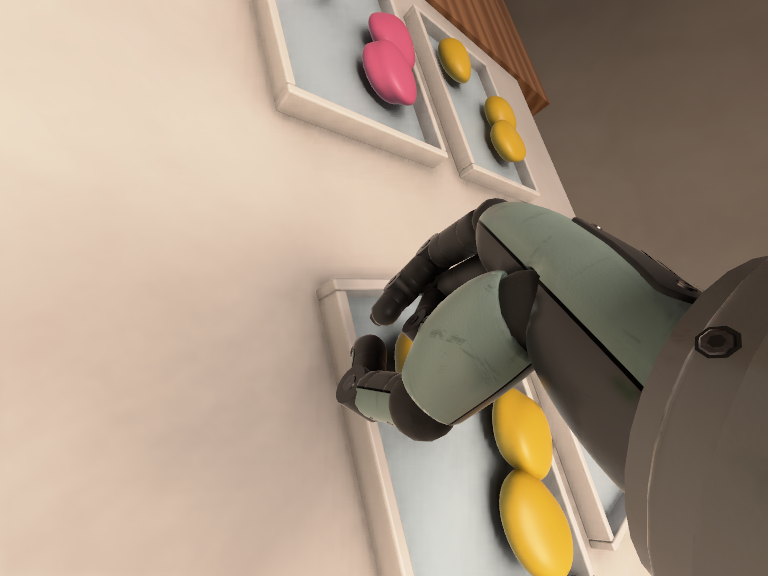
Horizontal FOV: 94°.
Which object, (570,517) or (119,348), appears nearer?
(119,348)

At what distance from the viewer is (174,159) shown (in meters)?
0.20

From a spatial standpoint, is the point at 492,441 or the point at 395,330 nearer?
the point at 395,330

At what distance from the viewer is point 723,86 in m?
1.31

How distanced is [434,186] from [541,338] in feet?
1.12

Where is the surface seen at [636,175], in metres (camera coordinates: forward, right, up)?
(1.495, 1.044, 0.465)

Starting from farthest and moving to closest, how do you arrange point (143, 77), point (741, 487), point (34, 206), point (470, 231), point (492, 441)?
point (492, 441)
point (143, 77)
point (34, 206)
point (470, 231)
point (741, 487)

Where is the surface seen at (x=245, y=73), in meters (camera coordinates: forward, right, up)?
(0.260, -0.100, 0.154)

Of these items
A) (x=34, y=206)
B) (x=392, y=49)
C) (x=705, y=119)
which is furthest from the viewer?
(x=705, y=119)

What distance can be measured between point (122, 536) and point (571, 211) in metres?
0.80

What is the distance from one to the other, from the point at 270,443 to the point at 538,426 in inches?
7.79

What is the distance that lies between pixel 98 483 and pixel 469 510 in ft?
0.70

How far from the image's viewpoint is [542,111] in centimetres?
176.5

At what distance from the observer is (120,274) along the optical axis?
0.535 feet

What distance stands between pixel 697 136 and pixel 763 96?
0.627 ft

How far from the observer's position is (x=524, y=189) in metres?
0.51

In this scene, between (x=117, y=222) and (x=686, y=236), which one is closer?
(x=117, y=222)

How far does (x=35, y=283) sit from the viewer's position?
0.468 feet

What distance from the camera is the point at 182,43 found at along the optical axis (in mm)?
232

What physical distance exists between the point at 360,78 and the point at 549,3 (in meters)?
1.98

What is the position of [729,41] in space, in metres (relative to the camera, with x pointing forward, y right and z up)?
(1.294, 1.237, 0.883)

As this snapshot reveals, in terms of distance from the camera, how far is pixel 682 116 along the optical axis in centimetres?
138.9

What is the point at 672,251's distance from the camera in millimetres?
1413
